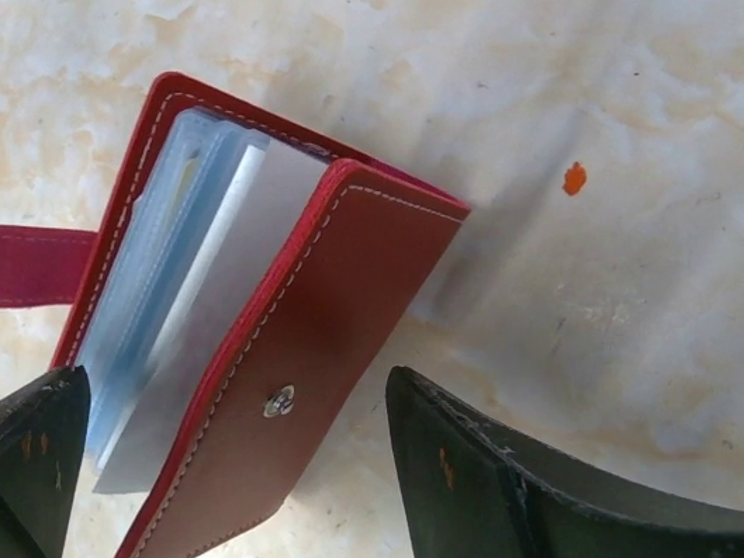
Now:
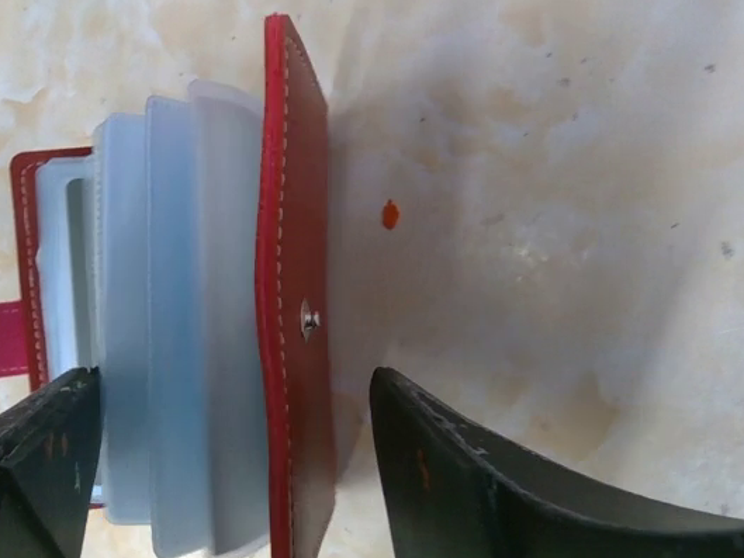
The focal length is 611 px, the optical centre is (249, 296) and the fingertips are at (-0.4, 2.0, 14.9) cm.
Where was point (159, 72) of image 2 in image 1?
out of view
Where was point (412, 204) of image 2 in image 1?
[605, 170]
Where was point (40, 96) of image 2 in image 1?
[186, 14]
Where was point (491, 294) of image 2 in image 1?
[687, 282]
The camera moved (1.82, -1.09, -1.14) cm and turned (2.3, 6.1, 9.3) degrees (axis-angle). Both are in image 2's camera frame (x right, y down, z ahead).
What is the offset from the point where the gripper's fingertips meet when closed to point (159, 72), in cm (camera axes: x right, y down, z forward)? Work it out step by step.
Match in image 1: out of view, so can't triangulate
Depth by eye: about 19.9 cm
Right of the camera = (x - centre x) * depth / focal length = (159 - 249) * 19.9 / 611 = -2.9 cm
Down from the camera = (y - centre y) * depth / focal length = (72 - 296) * 19.9 / 611 = -7.3 cm
Offset = (right, down, depth) - fingertips = (-2.9, -7.3, 19.9) - (-0.4, 2.0, 14.9) = (-2.5, -9.3, 5.0) cm
Is that point where the fingertips would close? no
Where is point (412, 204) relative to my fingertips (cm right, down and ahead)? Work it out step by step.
Match in image 1: (605, 170)
Lens distortion: small
With the camera's turn undone = (605, 170) rotated by (-2.3, -6.1, -9.3) degrees = (499, 154)
Parallax in x = 499 - 412 = 87 px
Pixels from centre = 499 - 249 = 250 px
Depth = (focal length * move right - pixels from centre * move ahead) / parallax = (611 * 1.82 - 250 * (-1.14)) / 87 = (1112.02 - (-285)) / 87 = 1397.02 / 87 = 16.1 cm
Right of the camera = (x - centre x) * depth / focal length = (412 - 249) * 16.1 / 611 = 4.3 cm
Down from the camera = (y - centre y) * depth / focal length = (204 - 296) * 16.1 / 611 = -2.4 cm
Offset = (right, down, depth) - fingertips = (4.3, -2.4, 16.1) - (-0.4, 2.0, 14.9) = (4.7, -4.4, 1.2) cm
Is that point where the fingertips would close? no
